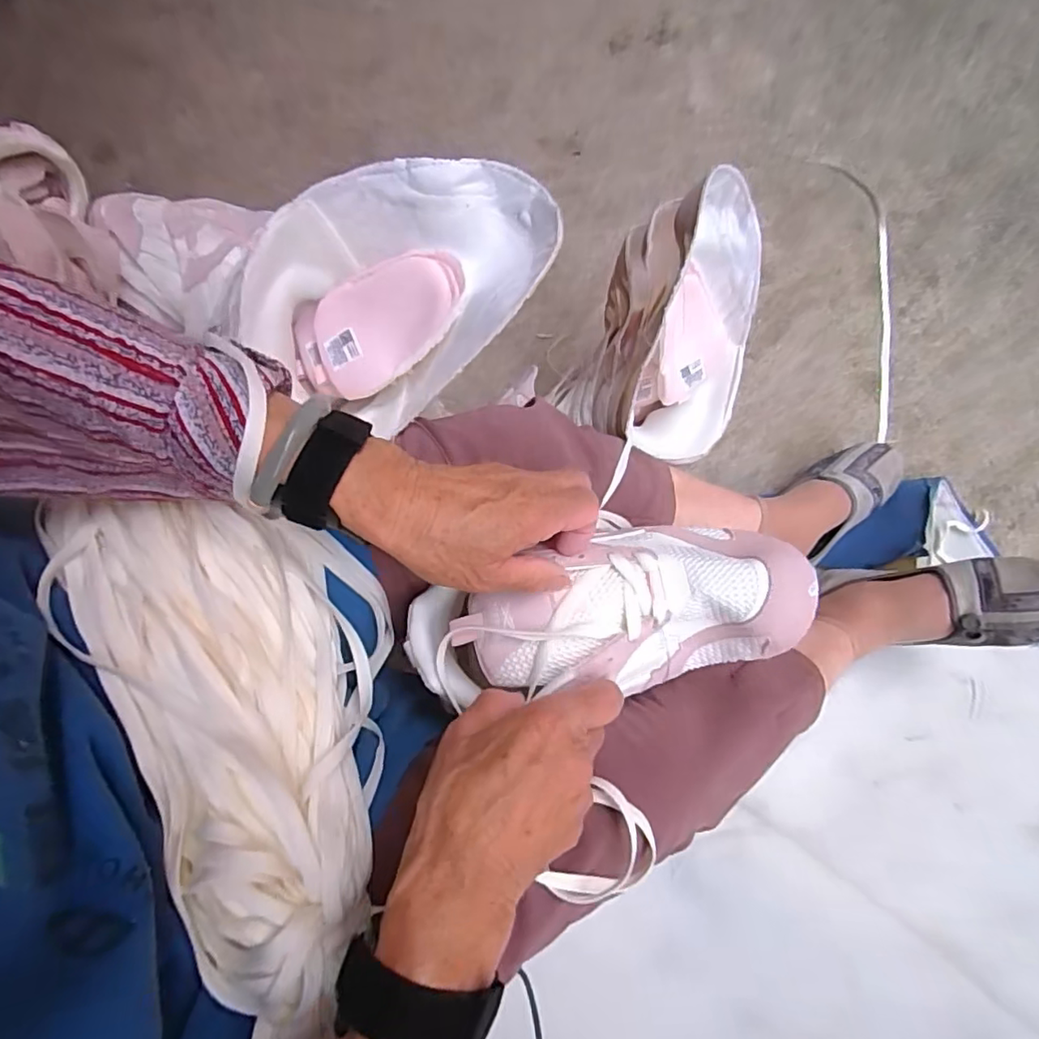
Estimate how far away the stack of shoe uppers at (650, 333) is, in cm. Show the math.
Opposite edges: (736, 167), (610, 435)
Real span ≈ 26.0 cm
Span in the image = √((736 − 610)² + (435 − 167)²) = 296 px
Focal length ≈ 580 px
Distance from the camera = focal length × real span ÷ span in the image = 580 × 26.0 ÷ 296 = 50.9 cm
